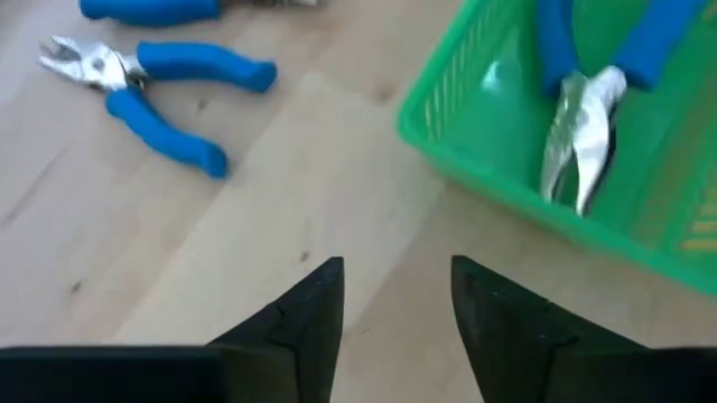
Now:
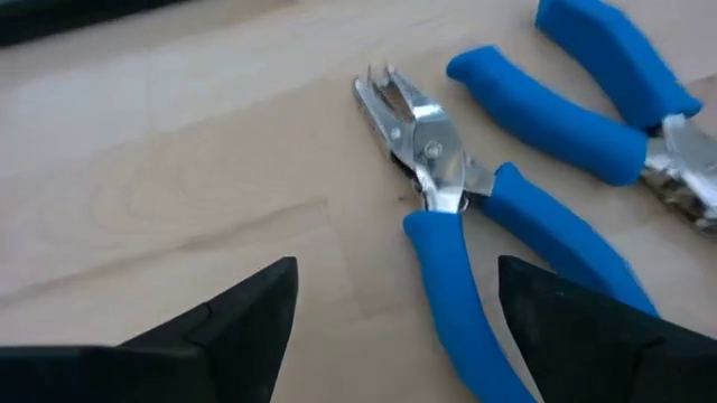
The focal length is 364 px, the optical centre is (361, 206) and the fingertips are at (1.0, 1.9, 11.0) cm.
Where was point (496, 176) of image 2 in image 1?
[137, 53]
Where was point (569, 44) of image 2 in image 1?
out of view
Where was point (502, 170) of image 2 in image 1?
[139, 47]
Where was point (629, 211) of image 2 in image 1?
[241, 19]
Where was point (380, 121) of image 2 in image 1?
[69, 71]
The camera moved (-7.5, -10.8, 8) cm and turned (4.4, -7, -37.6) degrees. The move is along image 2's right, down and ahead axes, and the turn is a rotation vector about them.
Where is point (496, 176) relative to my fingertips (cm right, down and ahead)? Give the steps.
In image 1: (137, 53)
Lens distortion: small
Without the rotation = (137, 53) rotated by (-4.4, 7, 37.6) degrees = (315, 7)
Disparity in x = 315 - 496 = -181 px
Pixels from centre = 315 - 361 = -46 px
Depth = (focal length · move right - pixels from centre · move ahead) / disparity = (364 · (-7.5) - (-46) · 8) / (-181) = (-2730 - (-368)) / (-181) = -2362 / (-181) = 13.0 cm
Right of the camera = (x - centre x) · depth / focal length = (496 - 361) · 13.0 / 364 = 4.8 cm
Down from the camera = (y - centre y) · depth / focal length = (176 - 206) · 13.0 / 364 = -1.1 cm
Offset = (right, down, depth) - fingertips = (4.8, -1.1, 13.0) - (1.0, 1.9, 11.0) = (3.8, -3.0, 2.0) cm
Between the fingers? no
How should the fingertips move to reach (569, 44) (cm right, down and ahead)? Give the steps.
In image 1: out of view, so can't triangulate
Estimated depth ≈ 15.6 cm
Right of the camera = (x - centre x) · depth / focal length = (569 - 361) · 15.6 / 364 = 8.9 cm
Down from the camera = (y - centre y) · depth / focal length = (44 - 206) · 15.6 / 364 = -6.9 cm
Offset = (right, down, depth) - fingertips = (8.9, -6.9, 15.6) - (1.0, 1.9, 11.0) = (7.9, -8.8, 4.6) cm
Between the fingers? no
